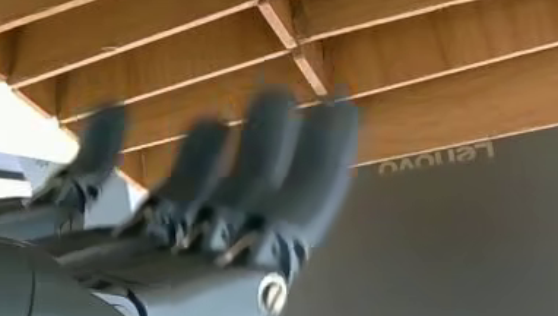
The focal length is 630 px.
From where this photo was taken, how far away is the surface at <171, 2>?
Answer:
19.5 cm.
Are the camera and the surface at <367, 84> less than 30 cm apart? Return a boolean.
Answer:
True
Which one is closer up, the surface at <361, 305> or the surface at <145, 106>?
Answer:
The surface at <145, 106>.
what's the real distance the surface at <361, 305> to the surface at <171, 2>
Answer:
19.3 cm.
